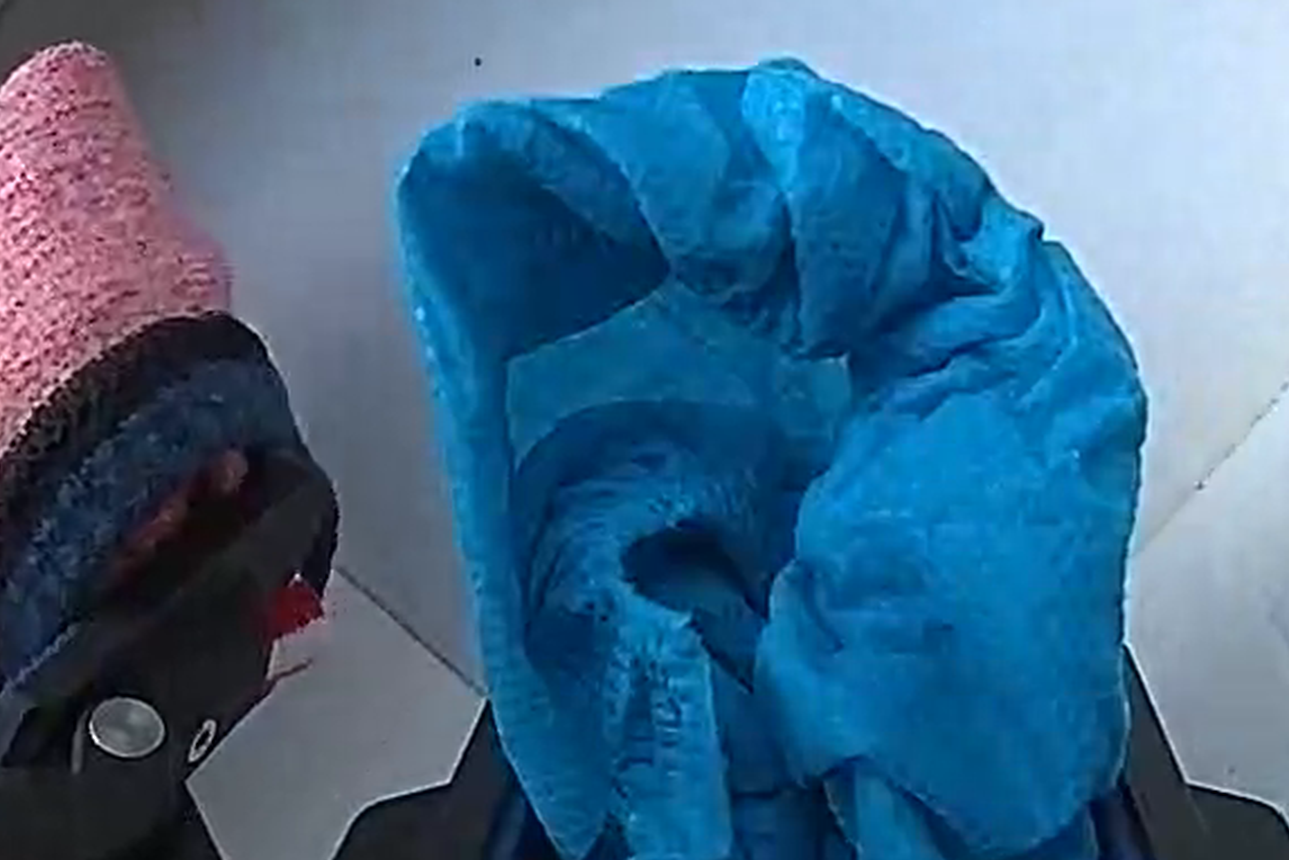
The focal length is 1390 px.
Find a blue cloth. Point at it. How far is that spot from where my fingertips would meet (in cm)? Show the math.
Where the fingertips would meet: pixel (839, 707), depth: about 12.9 cm
Blue cloth: pixel (792, 426), depth: about 9.4 cm
Ahead = object depth - fingertip depth = 9.4 - 12.9 = -3.5 cm
Right of the fingertips: about -0.3 cm
Down from the fingertips: about -3.0 cm
Straight-line distance = sqrt(ahead^2 + right^2 + down^2) = sqrt((-3.5)^2 + (-0.3)^2 + (-3.0)^2) = 4.6 cm
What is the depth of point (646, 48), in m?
0.191
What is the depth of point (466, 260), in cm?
8.8
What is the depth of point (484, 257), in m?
0.089
